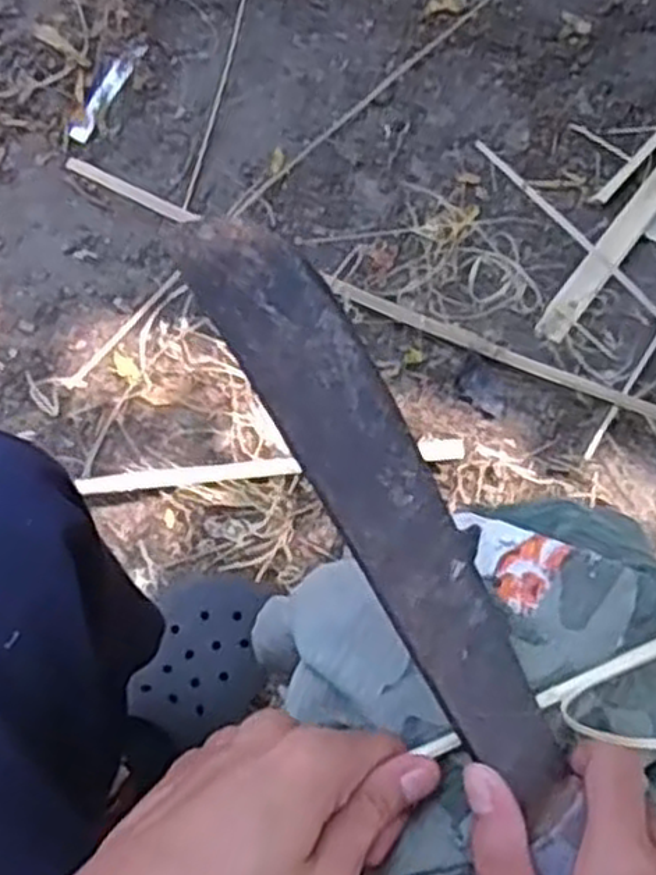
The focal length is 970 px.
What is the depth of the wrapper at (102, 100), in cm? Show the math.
Edges: (135, 45), (73, 143)
Real size ≈ 13.3 cm
Size in pixels = √((135 - 73)² + (143 - 45)²) = 116 px
Distance = focal length × real size / size in pixels = 970 × 13.3 / 116 = 111.2 cm
